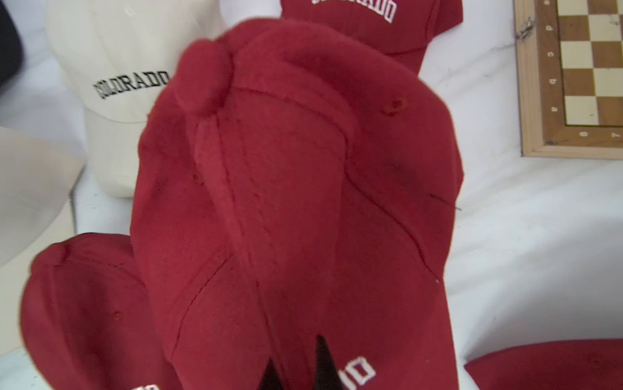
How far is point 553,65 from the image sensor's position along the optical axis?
0.26 meters

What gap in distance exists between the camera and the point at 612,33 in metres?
0.27

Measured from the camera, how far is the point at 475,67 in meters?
0.30

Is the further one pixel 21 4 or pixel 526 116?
pixel 21 4

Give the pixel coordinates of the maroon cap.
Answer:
[298, 179]

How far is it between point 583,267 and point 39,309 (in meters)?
0.46

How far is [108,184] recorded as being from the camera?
0.29 metres

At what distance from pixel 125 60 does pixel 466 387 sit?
41.8 cm

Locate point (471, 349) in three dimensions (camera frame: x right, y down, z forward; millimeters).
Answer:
(150, 135, 256)

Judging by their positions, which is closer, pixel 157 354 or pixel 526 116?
pixel 157 354

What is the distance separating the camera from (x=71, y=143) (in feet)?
1.00

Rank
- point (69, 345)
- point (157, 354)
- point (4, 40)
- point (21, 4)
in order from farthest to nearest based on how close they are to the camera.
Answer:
1. point (21, 4)
2. point (4, 40)
3. point (157, 354)
4. point (69, 345)

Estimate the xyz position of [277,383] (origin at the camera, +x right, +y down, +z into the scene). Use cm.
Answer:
(-0.9, 4.8, 7.1)

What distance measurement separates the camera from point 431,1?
26.5 centimetres

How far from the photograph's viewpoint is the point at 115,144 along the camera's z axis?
28.6 cm

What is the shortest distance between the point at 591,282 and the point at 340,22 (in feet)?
1.07

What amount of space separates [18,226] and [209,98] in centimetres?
32.1

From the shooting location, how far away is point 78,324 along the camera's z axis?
0.19 metres
